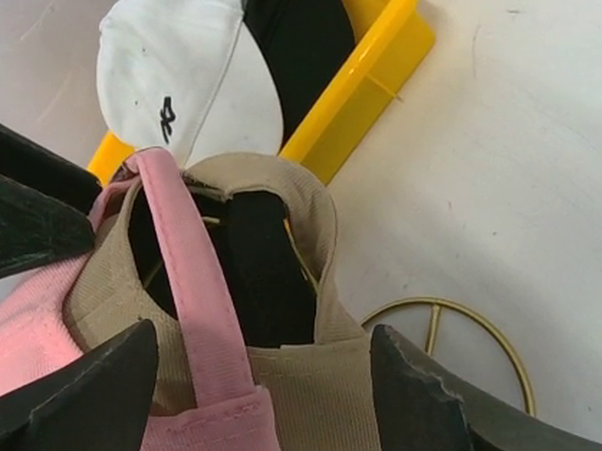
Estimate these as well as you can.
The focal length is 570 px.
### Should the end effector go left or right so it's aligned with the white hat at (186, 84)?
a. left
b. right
a. left

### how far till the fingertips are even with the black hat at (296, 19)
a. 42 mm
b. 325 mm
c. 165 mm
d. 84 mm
b. 325 mm

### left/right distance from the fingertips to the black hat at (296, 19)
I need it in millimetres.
right 12 mm

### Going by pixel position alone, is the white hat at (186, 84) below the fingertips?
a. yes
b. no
b. no

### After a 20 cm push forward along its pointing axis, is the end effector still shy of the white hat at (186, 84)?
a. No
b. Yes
b. Yes

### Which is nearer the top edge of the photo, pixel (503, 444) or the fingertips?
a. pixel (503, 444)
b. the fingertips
b. the fingertips

